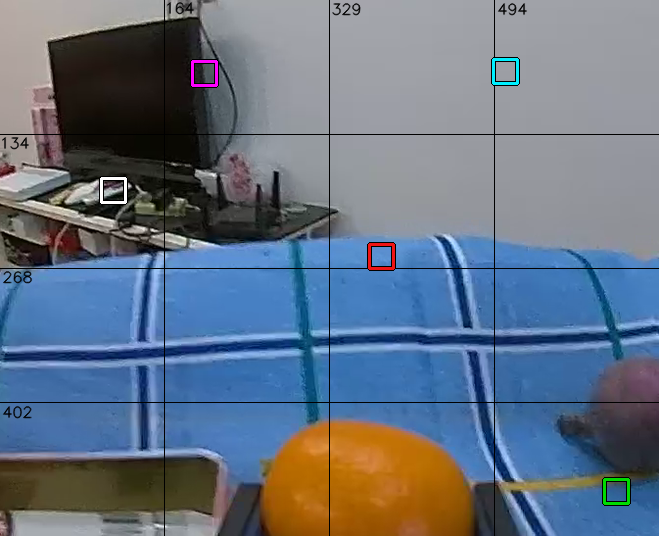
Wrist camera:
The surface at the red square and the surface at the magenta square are 1.563 m apart.
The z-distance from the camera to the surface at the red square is 0.305 m.
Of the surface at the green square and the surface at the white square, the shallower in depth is the surface at the green square.
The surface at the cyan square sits 1.221 m from the camera.
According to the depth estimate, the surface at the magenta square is 1.702 m from the camera.
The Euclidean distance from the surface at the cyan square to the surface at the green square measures 1.156 m.
